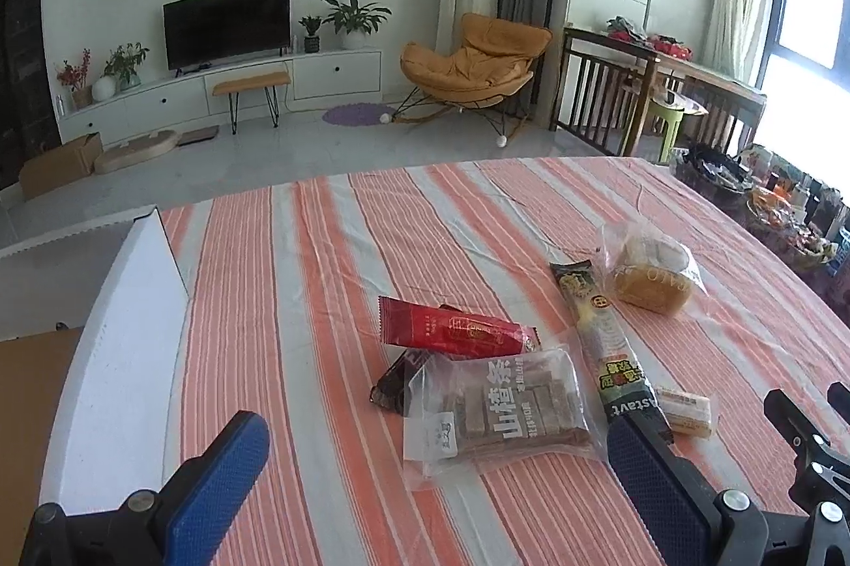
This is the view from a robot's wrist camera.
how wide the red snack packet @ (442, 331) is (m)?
0.029 meters

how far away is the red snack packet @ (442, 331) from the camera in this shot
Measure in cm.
26.6 centimeters

